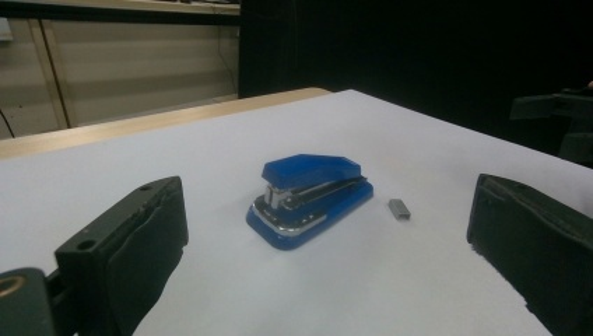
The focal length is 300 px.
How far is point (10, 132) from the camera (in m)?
1.118
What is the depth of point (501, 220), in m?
0.079
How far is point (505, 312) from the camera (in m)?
0.212
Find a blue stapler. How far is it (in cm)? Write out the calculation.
Pixel: (318, 188)
Edges: (251, 226), (349, 160)
Size in the image = sqrt((349 - 251)^2 + (226 - 160)^2) = 118 px
True size ≈ 11.1 cm
Depth = focal length * true size / size in the image = 300 * 11.1 / 118 = 28.2 cm
